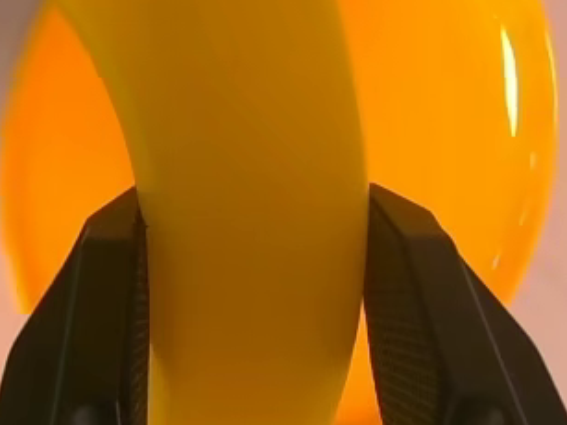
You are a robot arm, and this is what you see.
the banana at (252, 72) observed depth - 10.0 cm
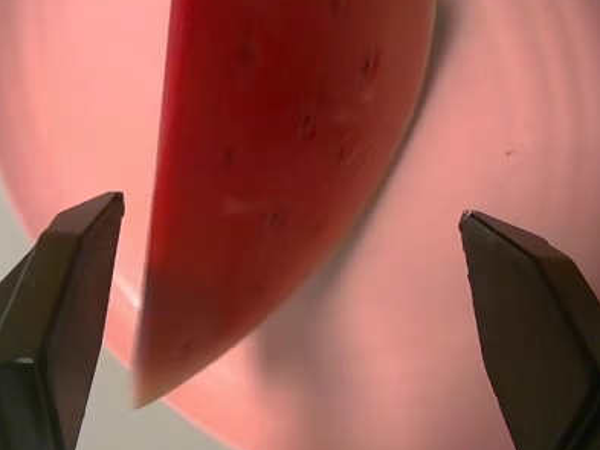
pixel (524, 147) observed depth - 13.3 cm
